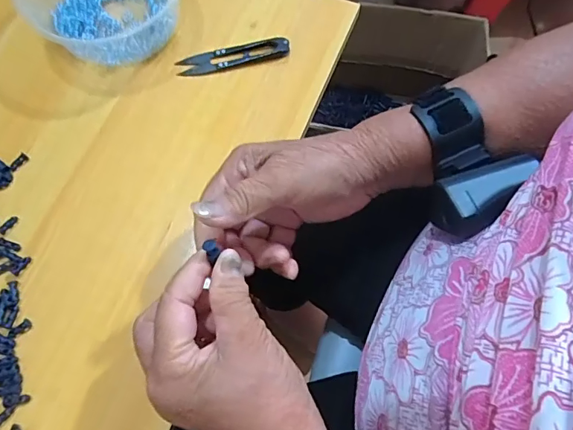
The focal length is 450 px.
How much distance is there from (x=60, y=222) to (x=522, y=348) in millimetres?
336

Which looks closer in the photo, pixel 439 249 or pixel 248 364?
pixel 248 364

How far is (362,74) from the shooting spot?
0.93 m

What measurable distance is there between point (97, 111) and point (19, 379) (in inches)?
8.85

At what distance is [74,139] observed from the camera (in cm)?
39.3

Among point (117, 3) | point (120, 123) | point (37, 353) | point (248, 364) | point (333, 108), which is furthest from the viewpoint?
point (333, 108)

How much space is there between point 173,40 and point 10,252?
236mm

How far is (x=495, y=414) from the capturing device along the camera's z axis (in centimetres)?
17.5

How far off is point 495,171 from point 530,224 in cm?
8.2

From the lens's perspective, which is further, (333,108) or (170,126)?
(333,108)

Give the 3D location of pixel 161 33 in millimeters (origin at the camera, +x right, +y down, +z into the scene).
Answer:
(-116, -167, 417)

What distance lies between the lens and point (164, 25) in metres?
0.42

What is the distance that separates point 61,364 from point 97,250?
8.7 centimetres

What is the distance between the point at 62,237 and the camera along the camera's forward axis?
36.1cm

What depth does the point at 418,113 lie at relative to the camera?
28.5 centimetres

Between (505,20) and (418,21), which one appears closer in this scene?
(418,21)

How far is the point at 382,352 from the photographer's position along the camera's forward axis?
0.29 metres

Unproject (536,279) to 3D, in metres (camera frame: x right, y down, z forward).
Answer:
(0.106, 0.027, 0.192)

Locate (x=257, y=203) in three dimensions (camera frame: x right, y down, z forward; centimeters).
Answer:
(-1.7, -0.7, 26.5)

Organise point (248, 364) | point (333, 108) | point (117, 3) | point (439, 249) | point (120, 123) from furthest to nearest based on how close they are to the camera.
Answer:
1. point (333, 108)
2. point (117, 3)
3. point (120, 123)
4. point (439, 249)
5. point (248, 364)

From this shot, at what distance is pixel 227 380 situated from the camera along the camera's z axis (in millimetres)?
231

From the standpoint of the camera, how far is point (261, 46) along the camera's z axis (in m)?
0.41

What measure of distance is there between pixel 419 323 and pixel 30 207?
1.024 feet
